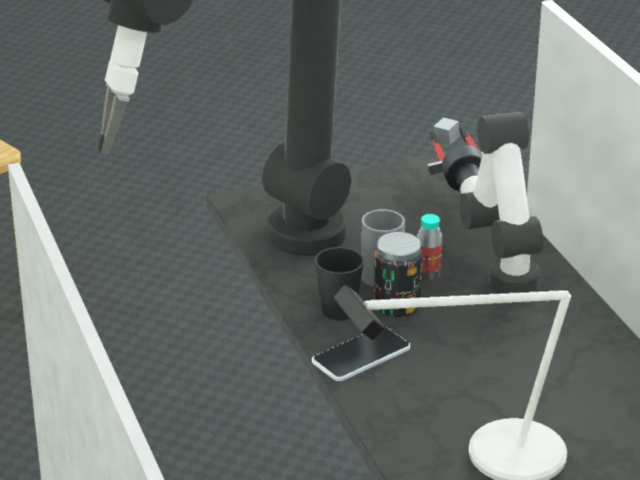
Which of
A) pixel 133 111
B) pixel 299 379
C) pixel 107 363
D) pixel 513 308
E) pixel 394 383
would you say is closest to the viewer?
pixel 107 363

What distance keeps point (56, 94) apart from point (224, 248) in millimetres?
1057

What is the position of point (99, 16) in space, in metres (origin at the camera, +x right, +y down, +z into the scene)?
(-0.746, -0.756, 5.776)

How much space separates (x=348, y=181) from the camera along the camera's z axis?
2996 millimetres

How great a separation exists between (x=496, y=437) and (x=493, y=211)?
0.525m

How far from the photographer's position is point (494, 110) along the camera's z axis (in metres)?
5.200

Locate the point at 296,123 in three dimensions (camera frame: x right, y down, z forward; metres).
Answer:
(-0.040, -0.199, 2.912)

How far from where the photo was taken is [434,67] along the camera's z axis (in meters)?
5.452

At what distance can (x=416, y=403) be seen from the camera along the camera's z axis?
2.643m

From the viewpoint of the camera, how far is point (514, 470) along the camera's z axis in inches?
97.55

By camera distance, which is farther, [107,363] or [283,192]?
[283,192]

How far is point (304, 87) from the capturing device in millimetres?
2875

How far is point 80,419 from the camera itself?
2.761 metres

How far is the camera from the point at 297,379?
13.215 feet

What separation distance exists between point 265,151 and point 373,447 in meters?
2.502

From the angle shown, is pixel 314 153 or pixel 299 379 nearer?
pixel 314 153

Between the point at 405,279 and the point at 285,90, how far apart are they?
2578 mm

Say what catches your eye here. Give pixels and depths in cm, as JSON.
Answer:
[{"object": "cup", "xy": [336, 275], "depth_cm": 277.4}, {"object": "phone", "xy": [360, 354], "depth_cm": 273.9}]
